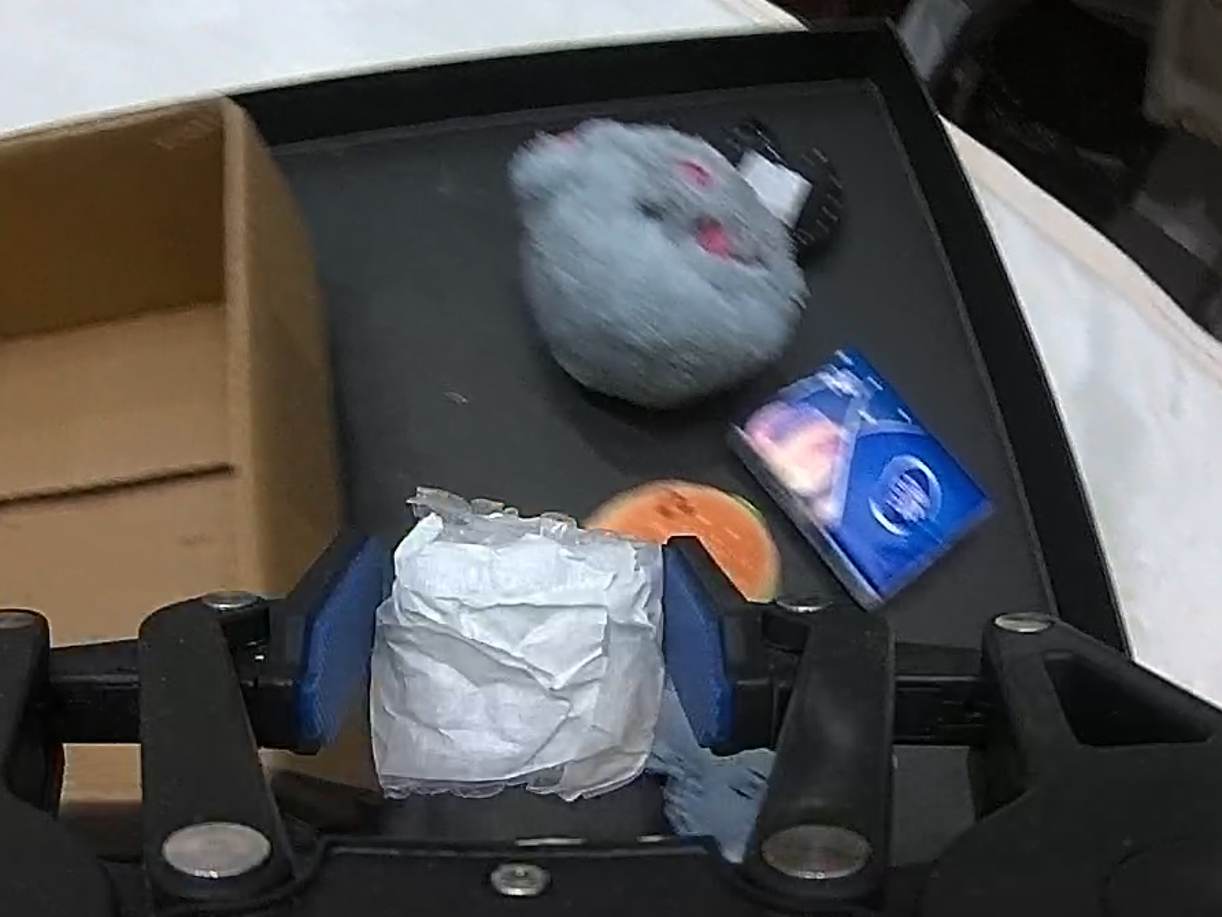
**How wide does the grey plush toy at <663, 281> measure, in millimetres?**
84 mm

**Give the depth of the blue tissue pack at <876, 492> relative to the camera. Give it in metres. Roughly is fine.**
0.30 m

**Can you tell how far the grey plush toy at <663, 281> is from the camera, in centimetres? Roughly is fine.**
30 cm

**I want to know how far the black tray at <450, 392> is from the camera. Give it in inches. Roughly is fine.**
14 in

